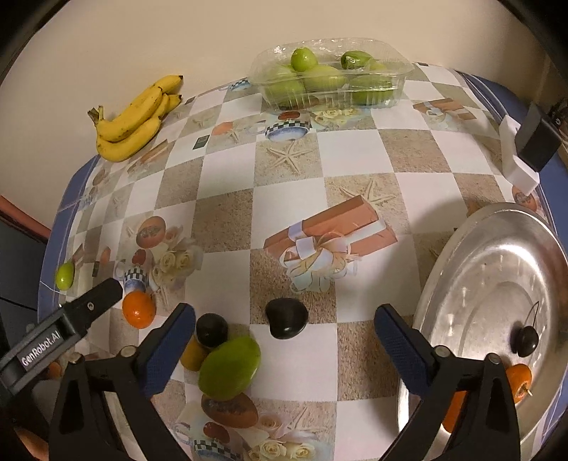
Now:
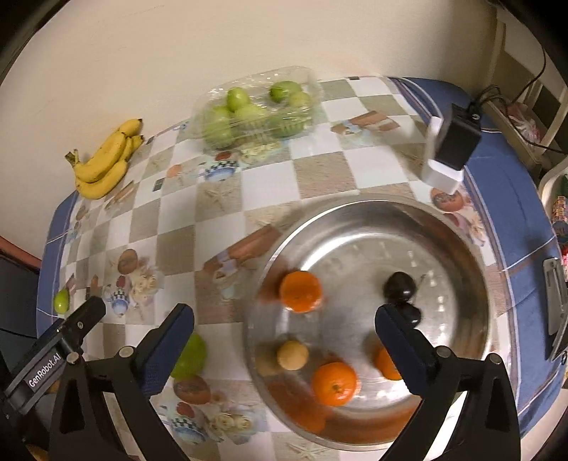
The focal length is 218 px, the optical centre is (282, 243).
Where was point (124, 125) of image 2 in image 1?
[161, 80]
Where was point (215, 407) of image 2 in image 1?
[263, 433]
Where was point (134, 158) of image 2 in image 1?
[169, 118]
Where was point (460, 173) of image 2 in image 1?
[537, 175]
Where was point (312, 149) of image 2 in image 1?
[398, 122]
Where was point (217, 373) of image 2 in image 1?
[272, 391]
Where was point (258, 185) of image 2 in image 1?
[340, 150]
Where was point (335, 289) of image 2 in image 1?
hidden
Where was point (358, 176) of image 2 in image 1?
[449, 159]
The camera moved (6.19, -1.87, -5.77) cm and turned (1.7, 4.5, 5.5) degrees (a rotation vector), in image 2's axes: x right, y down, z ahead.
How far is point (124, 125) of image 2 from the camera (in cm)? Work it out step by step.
Same point in image 1: (161, 80)
Lens distortion: too large to triangulate
Estimated depth ≈ 31.0 cm
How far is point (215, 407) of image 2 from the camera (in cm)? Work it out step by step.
Same point in image 1: (263, 433)
Lens distortion: too large to triangulate
Estimated depth ≈ 17.8 cm
